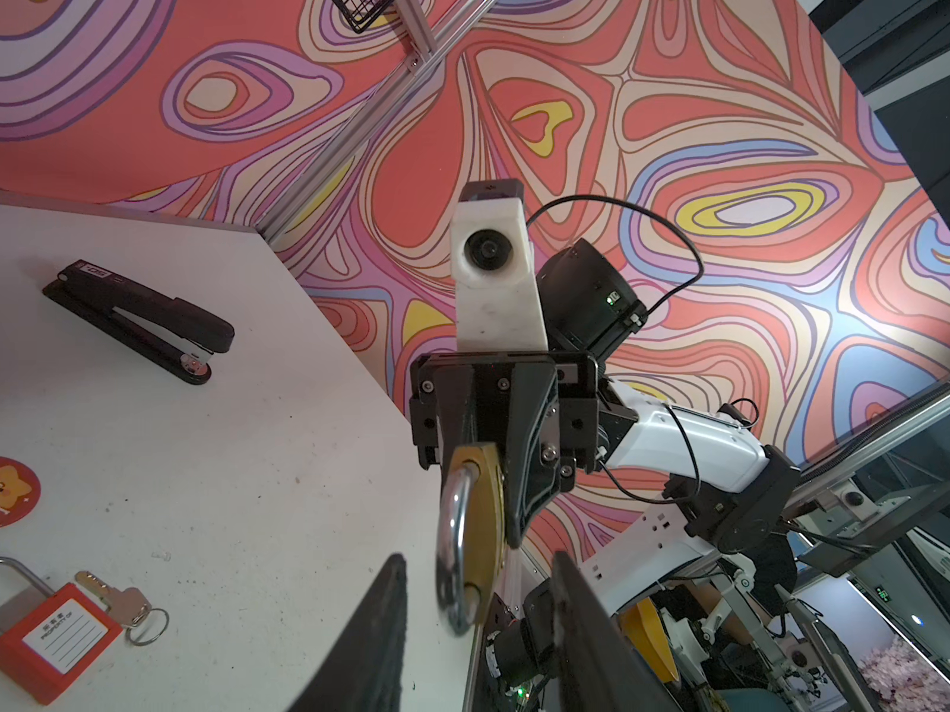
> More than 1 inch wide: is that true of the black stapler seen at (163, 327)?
Yes
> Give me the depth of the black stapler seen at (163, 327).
Approximately 16.2 inches
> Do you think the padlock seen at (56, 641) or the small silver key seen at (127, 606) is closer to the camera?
The padlock
